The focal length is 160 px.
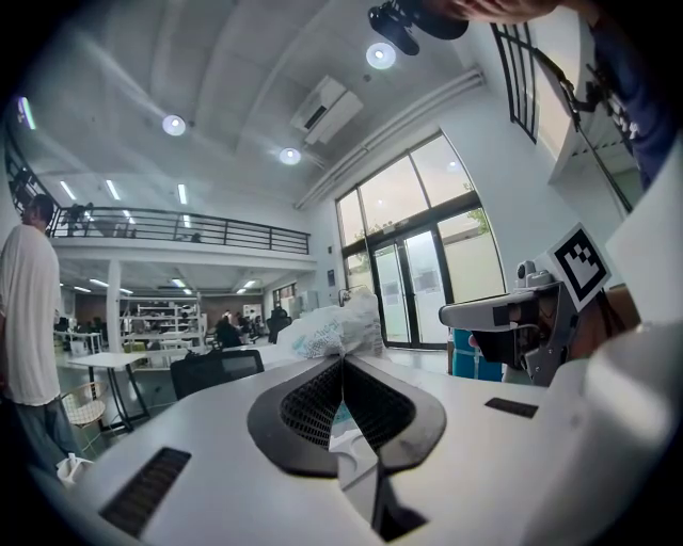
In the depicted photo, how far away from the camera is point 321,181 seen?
4.29 meters

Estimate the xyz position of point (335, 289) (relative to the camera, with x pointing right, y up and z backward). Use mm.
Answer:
(-129, -421, -4418)

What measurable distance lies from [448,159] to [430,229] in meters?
1.55

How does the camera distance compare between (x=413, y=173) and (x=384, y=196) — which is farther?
(x=384, y=196)

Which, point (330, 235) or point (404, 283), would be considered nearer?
point (404, 283)

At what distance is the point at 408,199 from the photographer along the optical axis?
314.8 centimetres

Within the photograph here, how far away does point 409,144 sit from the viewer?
2974 mm

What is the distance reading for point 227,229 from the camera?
12.249 ft

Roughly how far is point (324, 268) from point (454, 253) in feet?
11.06

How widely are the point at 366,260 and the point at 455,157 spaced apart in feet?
9.95

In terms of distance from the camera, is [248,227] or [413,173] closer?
[413,173]

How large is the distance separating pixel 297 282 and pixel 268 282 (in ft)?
3.51

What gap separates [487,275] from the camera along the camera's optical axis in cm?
212.3

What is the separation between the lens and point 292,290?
6.32 meters

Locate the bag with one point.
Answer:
(336,325)

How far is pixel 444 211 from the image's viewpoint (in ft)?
8.53

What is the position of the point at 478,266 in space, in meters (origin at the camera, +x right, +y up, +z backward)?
(2.337, 0.140, -2.233)

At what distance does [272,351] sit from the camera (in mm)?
1583
